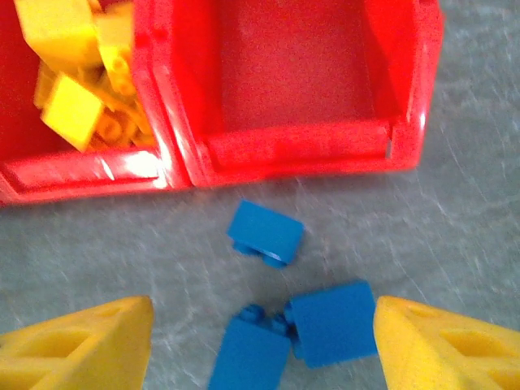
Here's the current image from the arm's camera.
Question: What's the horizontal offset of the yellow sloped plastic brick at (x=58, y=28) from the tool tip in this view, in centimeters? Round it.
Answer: left by 12 cm

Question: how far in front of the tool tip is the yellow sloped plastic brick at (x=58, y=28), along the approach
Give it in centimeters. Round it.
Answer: approximately 13 cm

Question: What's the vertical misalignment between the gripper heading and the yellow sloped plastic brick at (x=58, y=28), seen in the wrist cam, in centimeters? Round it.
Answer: up by 8 cm

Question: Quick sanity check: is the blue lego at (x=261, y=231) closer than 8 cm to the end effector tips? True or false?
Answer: true

